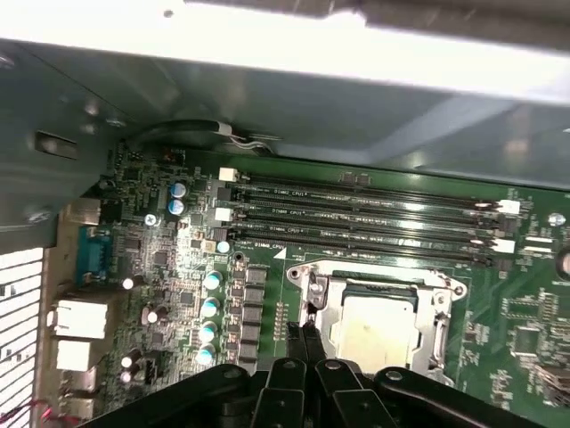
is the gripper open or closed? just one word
closed
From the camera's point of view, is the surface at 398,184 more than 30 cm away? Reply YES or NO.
NO
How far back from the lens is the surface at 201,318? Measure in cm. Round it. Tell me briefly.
Roughly 20 cm.
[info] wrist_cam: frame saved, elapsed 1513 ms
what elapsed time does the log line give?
1513 ms
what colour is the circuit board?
the circuit board is green.
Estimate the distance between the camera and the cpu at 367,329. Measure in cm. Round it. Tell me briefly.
Maybe 20 cm.
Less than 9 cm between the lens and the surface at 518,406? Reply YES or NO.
NO
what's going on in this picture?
a black gripper is reaching toward a computer motherboard mounted inside a metal case.
